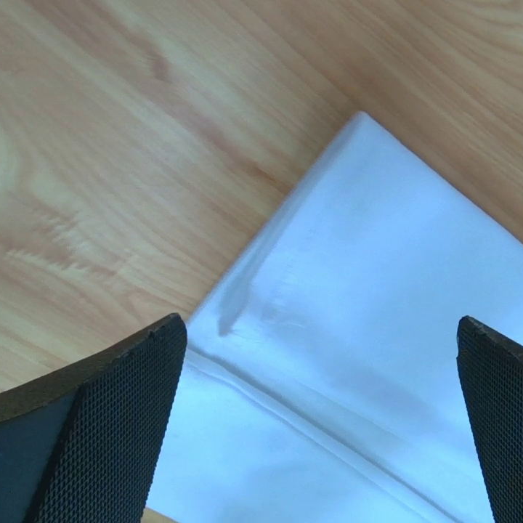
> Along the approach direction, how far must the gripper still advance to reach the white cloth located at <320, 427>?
It's 0.6 inches.
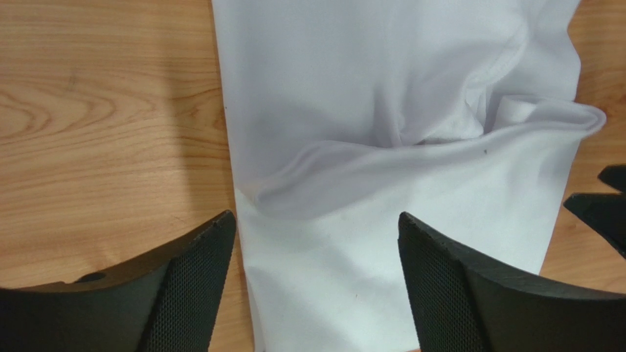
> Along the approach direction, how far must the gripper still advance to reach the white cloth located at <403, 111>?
It's 3.1 inches.
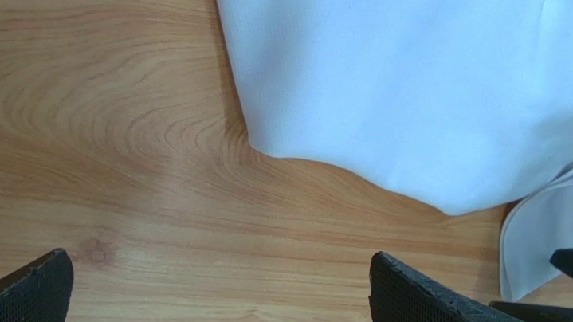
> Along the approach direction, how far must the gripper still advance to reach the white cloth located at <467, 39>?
It's 4.4 inches.
